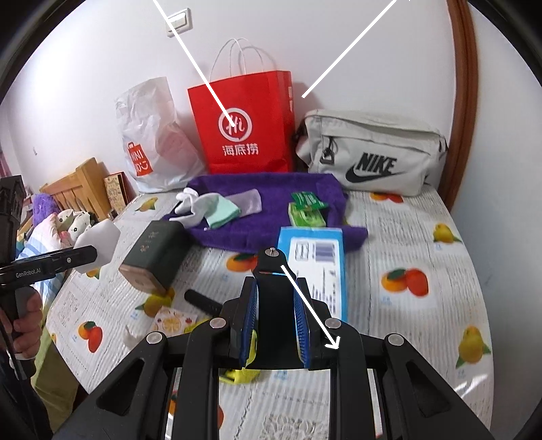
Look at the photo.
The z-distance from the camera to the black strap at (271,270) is 126mm.
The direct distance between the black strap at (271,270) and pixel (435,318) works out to 266mm.
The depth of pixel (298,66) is 412mm.
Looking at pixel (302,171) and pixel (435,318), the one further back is pixel (302,171).
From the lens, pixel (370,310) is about 247mm away.
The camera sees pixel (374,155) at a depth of 391mm.
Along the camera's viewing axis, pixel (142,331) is 245mm out.
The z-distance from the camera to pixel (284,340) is 97mm.
